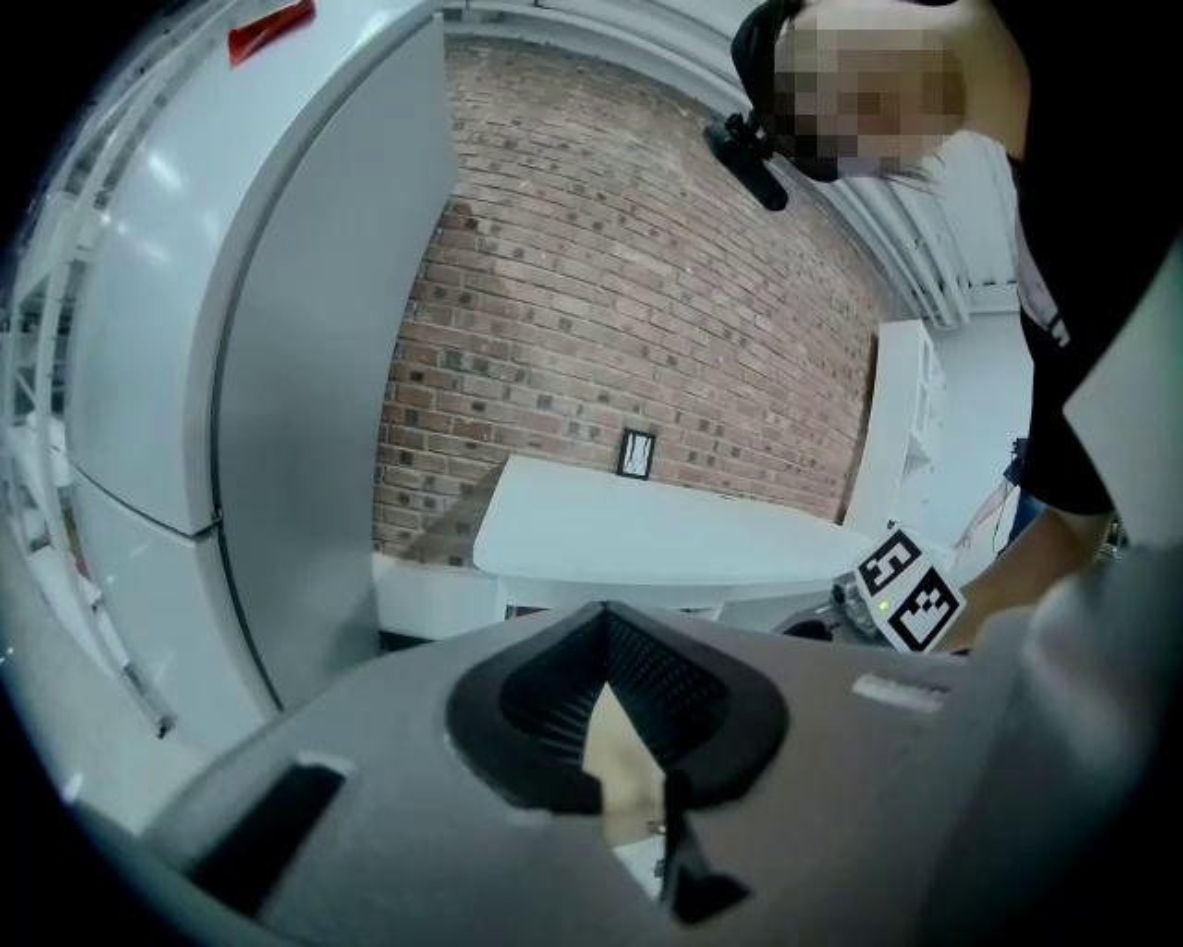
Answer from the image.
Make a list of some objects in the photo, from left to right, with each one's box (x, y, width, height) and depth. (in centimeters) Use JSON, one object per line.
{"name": "white table", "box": [475, 457, 396, 152], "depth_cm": 31.7}
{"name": "black framed picture", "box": [617, 429, 39, 50], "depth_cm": 86.9}

